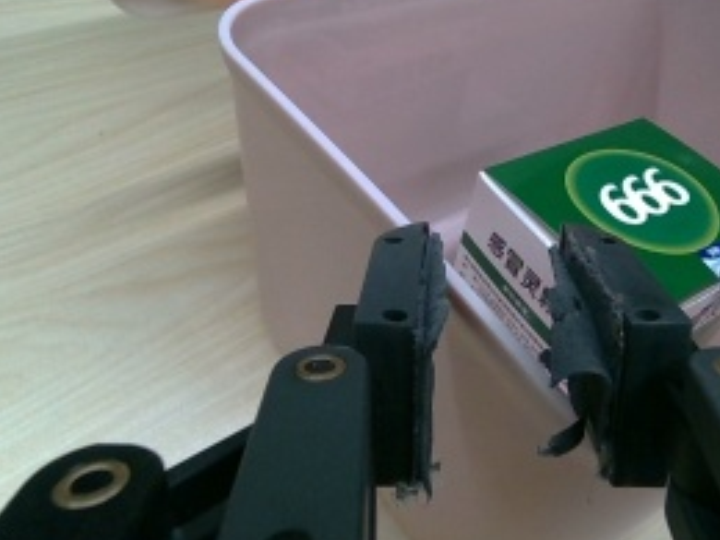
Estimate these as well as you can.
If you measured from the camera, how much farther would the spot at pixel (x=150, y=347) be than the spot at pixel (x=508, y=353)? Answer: 153 millimeters
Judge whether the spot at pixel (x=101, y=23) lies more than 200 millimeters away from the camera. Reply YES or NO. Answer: YES
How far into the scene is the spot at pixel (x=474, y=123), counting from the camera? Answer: 253 millimeters
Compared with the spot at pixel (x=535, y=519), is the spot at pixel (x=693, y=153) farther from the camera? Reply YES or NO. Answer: YES
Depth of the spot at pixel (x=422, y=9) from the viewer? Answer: 206 millimeters
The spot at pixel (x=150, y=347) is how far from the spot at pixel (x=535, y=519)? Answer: 173 millimeters
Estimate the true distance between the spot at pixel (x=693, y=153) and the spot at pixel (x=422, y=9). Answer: 115 millimeters
